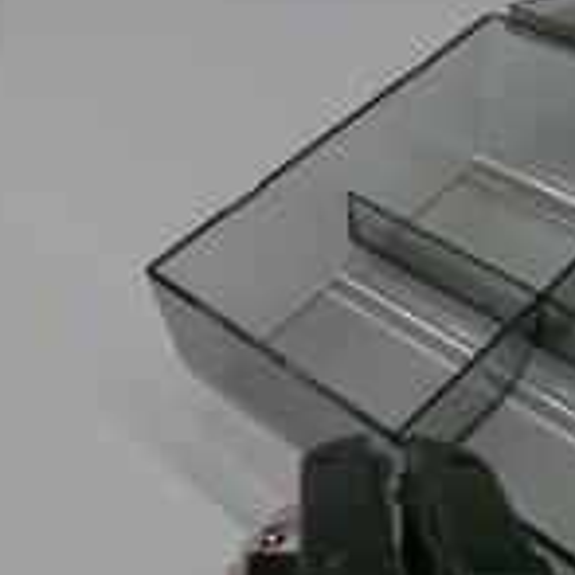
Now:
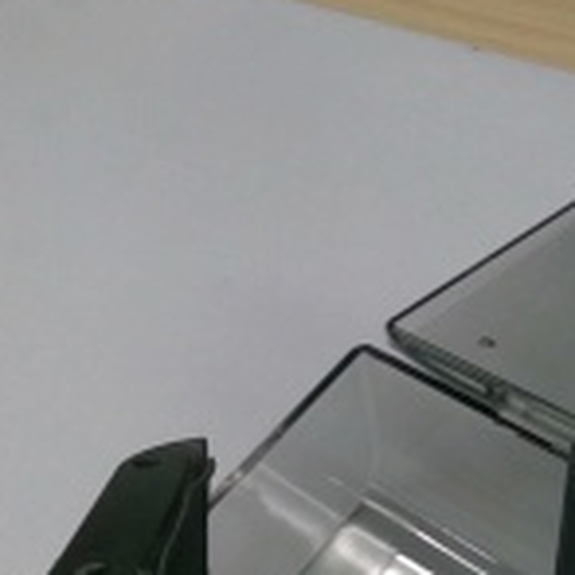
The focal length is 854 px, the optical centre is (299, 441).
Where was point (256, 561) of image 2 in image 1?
[402, 174]
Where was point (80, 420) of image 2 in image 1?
[240, 125]
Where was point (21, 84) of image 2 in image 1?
out of view
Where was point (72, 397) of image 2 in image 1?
[232, 111]
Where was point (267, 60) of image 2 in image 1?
out of view
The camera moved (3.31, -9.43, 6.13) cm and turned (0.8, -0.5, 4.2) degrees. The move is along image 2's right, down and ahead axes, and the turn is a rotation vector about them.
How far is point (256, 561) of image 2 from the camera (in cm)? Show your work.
In image 1: (402, 174)
Lens distortion: small
Corrected for the turn = (402, 174) rotated by (-0.8, 0.5, -4.2) degrees = (390, 180)
Disparity in y = 180 - 561 = -381 px
Pixels from centre = 180 - 441 = -261 px
Depth = (focal length * move down - pixels from centre * move ahead) / disparity = (854 * (-9.43) - (-261) * 6.13) / (-381) = (-8053.22 - (-1599.93)) / (-381) = -6453.29 / (-381) = 16.9 cm
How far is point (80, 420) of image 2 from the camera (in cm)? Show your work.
In image 1: (240, 125)
Lens distortion: small
Corrected for the turn = (240, 125) rotated by (-0.8, 0.5, -4.2) degrees = (225, 144)
Disparity in y = 144 - 420 = -276 px
Pixels from centre = 144 - 441 = -297 px
Depth = (focal length * move down - pixels from centre * move ahead) / disparity = (854 * (-9.43) - (-297) * 6.13) / (-276) = (-8053.22 - (-1820.61)) / (-276) = -6232.61 / (-276) = 22.6 cm
